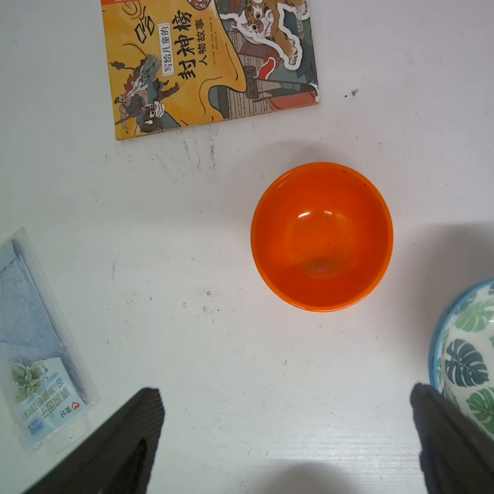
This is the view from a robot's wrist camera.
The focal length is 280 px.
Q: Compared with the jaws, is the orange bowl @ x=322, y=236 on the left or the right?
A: right
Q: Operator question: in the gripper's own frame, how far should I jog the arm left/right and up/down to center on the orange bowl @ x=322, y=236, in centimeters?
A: right by 3.3; down by 2.9
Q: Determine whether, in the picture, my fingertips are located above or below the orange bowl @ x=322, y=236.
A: below
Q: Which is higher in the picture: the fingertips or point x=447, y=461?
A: the fingertips
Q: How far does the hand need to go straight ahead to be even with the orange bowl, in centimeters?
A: 17.7
